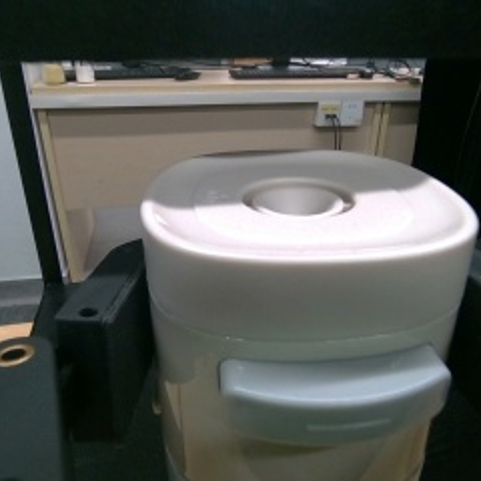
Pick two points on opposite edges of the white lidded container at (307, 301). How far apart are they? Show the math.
Real size ≈ 5.3 cm
Edges: (153, 315), (455, 315)
Size in the image = 455 - 153 = 302 px
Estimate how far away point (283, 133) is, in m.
1.61
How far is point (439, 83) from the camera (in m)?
1.38
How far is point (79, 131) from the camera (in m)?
1.44
